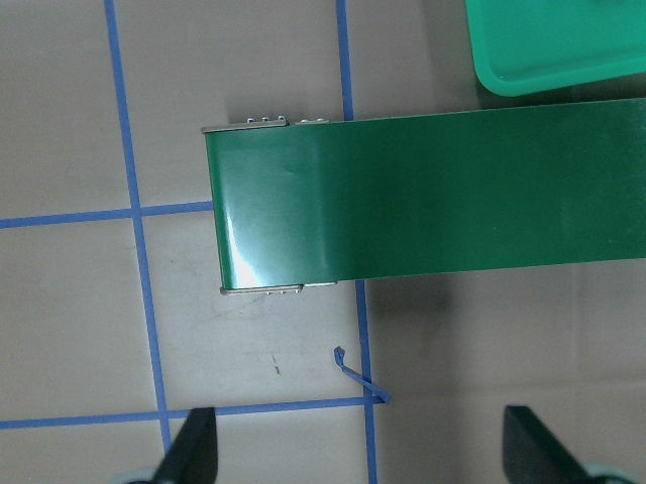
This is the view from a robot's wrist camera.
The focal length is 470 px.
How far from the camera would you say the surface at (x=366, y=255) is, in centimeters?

Maybe 44.4 centimeters.

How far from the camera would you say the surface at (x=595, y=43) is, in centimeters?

Maybe 48.5 centimeters.

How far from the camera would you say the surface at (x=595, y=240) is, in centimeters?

Maybe 44.0 centimeters.

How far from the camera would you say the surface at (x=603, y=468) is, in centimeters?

Maybe 55.1 centimeters.

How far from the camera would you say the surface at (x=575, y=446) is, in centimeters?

Maybe 54.8 centimeters.

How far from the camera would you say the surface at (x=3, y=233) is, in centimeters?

Maybe 51.8 centimeters.

